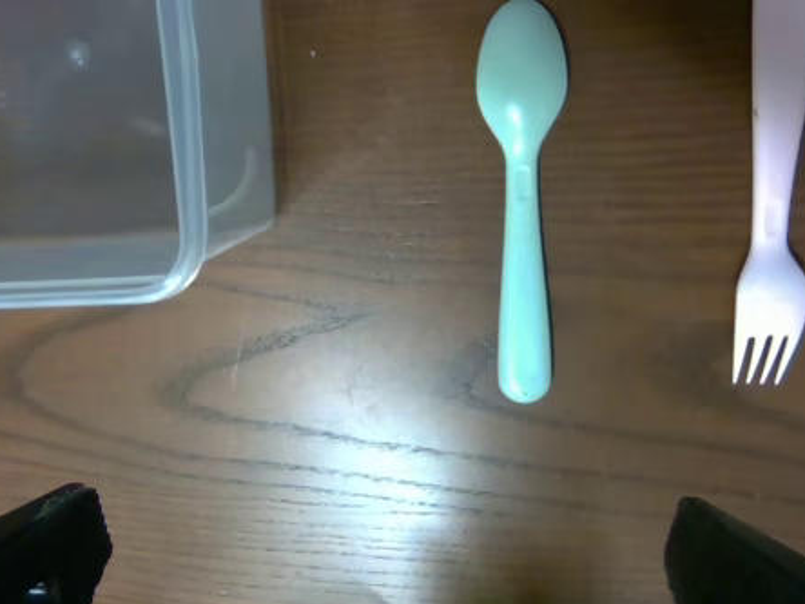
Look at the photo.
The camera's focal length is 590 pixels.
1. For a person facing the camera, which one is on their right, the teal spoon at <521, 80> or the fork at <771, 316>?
The teal spoon
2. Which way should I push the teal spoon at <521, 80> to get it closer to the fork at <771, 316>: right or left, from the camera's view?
Right
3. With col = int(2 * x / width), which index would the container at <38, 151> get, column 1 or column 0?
Column 0
